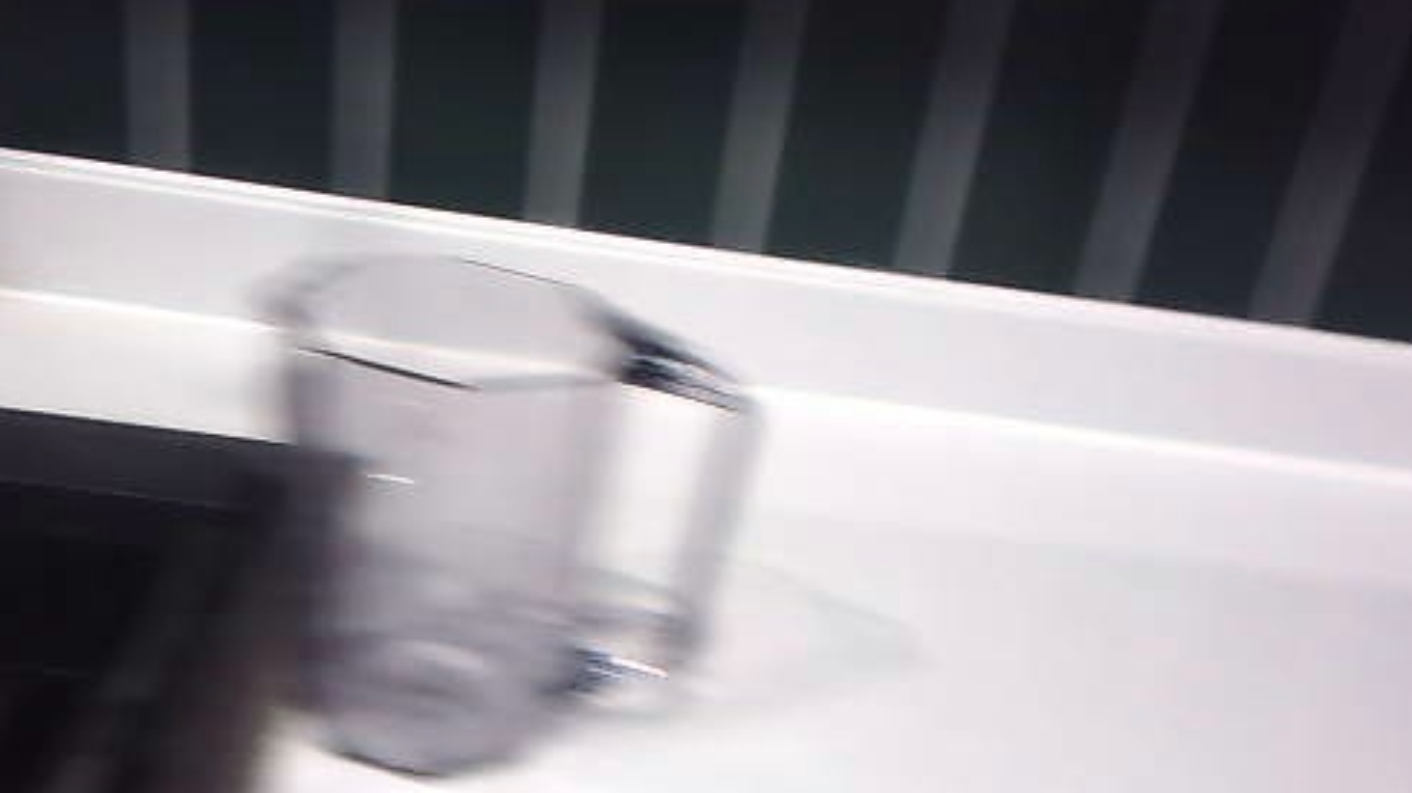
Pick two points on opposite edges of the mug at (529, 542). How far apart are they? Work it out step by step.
Physical span ≈ 11.6 cm
Edges: (513, 269), (542, 743)
Span in the image = √((542 − 513)² + (743 − 269)²) = 475 px
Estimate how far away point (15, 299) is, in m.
0.522
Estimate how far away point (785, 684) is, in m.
0.359
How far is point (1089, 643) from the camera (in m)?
0.402
